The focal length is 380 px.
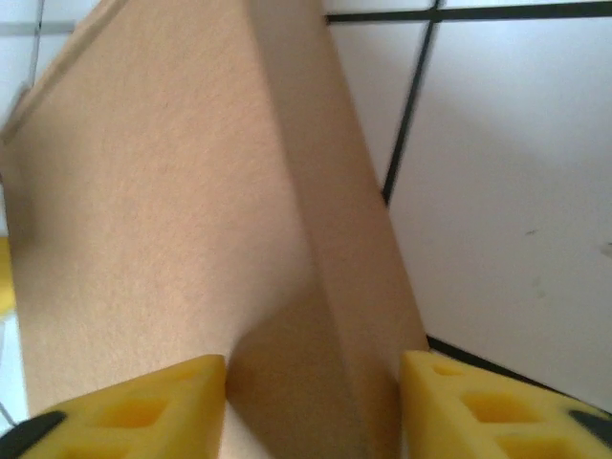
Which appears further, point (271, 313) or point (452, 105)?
point (452, 105)

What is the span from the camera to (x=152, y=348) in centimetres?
12.1

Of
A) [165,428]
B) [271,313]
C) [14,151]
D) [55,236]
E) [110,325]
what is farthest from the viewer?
[14,151]

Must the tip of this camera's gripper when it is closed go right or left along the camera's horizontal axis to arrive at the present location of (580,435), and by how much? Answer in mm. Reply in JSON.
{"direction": "right", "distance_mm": 39}

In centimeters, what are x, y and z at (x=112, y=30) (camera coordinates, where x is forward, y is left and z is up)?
(13.4, 6.9, 7.3)

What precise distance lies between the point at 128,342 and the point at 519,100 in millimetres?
145

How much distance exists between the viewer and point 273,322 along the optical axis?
0.091 metres

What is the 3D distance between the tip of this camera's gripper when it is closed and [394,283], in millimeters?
38

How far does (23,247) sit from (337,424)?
180mm

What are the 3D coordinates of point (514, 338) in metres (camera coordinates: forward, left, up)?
(0.106, -0.059, -0.030)

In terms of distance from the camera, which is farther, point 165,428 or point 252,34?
point 252,34

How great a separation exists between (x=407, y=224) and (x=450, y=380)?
0.059m

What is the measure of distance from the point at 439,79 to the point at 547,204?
0.163ft

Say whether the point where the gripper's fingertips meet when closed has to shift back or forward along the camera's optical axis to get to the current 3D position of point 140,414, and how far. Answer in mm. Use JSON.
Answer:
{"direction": "back", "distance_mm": 21}

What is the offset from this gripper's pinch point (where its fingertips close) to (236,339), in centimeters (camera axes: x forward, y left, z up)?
(0.5, 2.0, 0.7)

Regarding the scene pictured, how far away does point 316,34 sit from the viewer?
12.9 cm

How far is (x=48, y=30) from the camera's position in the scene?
269mm

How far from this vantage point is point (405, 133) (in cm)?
12.4

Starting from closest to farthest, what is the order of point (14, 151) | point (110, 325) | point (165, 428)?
point (165, 428) < point (110, 325) < point (14, 151)

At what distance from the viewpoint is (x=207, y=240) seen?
0.346 feet

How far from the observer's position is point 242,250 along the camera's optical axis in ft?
0.320

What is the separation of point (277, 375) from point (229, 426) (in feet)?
0.070

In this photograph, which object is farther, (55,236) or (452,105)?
(55,236)

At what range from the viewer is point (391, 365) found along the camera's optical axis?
9.6 centimetres

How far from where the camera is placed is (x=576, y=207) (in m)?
0.099

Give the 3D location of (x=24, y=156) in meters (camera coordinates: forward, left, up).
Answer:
(0.178, 0.134, 0.037)

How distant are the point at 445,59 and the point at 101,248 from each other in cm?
13.5
